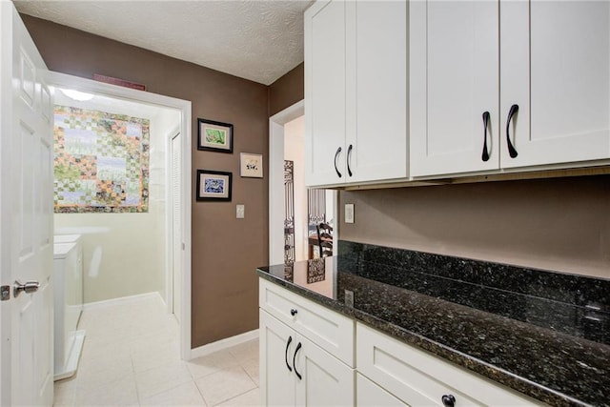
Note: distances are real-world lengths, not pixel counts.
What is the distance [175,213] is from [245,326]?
4.32 feet

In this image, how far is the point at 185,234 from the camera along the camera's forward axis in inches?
87.5

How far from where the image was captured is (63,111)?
3160mm

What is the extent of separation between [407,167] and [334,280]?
1.92ft

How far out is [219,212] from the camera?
2.41 m

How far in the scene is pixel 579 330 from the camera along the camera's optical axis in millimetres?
776

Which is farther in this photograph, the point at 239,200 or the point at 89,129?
the point at 89,129

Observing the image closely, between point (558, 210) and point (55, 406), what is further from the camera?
point (55, 406)

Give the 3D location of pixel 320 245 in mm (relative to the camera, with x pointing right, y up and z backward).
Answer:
(212, -564, -3779)

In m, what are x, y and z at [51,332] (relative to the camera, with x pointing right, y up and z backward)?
(-1.51, -0.77, -1.68)

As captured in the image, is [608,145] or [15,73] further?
[15,73]

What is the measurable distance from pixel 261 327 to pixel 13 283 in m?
1.02

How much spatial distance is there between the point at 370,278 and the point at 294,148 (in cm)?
416

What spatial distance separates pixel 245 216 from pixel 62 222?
227 centimetres

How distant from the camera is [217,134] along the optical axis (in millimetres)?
2379

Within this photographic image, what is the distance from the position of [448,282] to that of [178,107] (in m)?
2.18

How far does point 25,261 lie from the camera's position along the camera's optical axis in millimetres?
1217

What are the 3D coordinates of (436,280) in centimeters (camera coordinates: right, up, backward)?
(58, -34, -125)

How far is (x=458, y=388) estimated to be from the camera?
2.18 ft

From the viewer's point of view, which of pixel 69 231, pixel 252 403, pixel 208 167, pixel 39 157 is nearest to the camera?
pixel 39 157

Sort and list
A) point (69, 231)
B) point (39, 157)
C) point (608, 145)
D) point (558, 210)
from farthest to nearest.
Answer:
point (69, 231) → point (39, 157) → point (558, 210) → point (608, 145)

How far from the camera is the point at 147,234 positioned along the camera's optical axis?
366 cm

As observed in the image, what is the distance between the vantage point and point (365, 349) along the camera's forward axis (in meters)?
0.89
